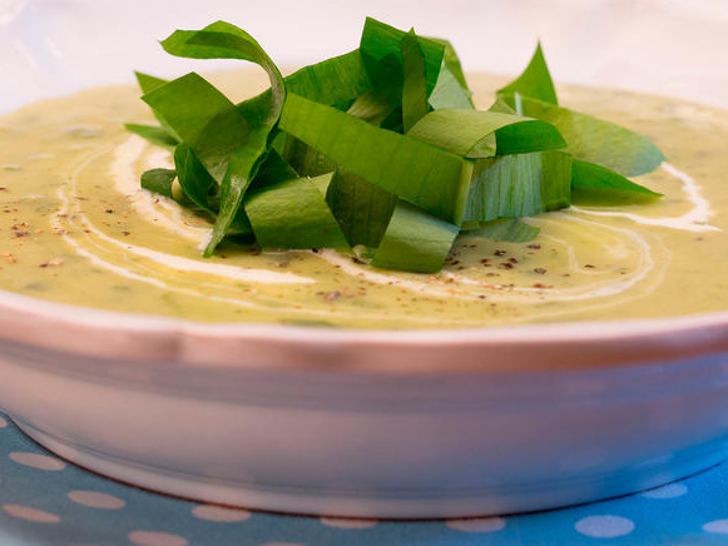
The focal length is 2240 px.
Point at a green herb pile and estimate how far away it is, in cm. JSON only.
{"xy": [379, 150], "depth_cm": 35.7}
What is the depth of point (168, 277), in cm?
35.2
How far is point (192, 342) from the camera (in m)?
0.30
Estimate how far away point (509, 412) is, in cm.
31.0
